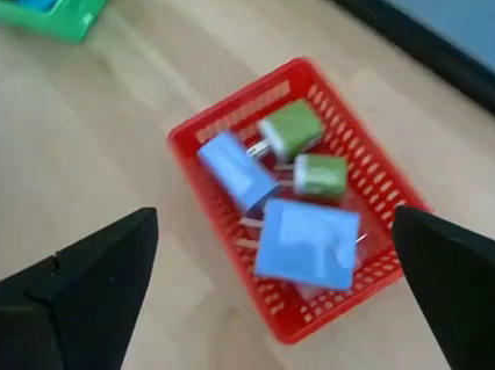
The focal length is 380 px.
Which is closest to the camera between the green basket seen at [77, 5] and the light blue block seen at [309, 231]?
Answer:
The light blue block.
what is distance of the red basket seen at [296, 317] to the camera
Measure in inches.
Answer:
It's 9.1 in away.
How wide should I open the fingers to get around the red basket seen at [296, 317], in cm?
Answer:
11.3 cm wide.
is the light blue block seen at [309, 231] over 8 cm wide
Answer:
no
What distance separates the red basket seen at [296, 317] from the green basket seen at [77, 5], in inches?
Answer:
The distance is about 12.6 in.
